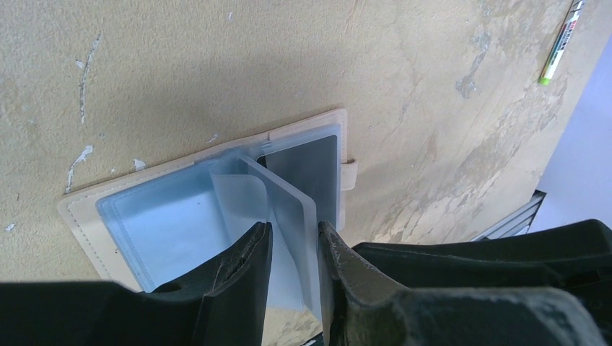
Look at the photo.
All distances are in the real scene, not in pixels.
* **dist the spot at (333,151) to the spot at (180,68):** 107 mm
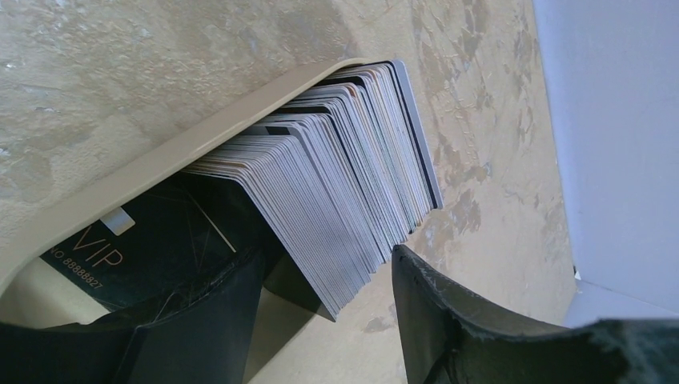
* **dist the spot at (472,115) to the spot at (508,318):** 265 mm
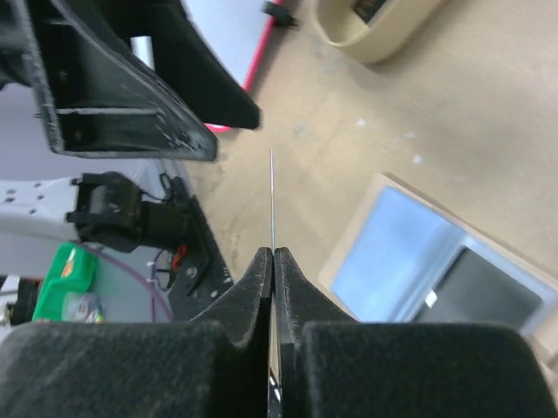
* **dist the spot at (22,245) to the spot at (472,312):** 1060 mm
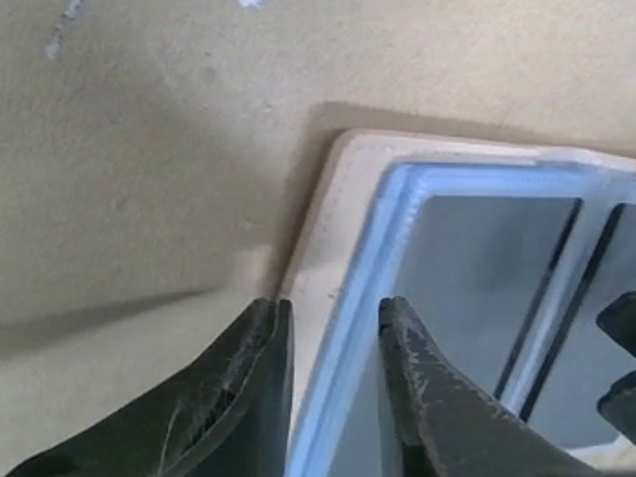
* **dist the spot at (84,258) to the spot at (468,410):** 79 mm
